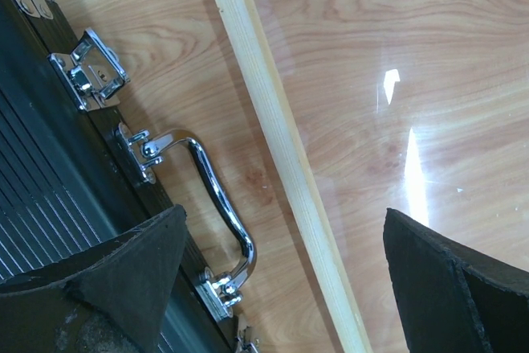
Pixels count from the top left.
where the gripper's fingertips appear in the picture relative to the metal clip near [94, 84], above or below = below
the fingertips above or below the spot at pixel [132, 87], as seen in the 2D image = below
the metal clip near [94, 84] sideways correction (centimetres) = left 9
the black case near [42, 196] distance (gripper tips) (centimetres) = 11
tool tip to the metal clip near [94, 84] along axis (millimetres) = 55
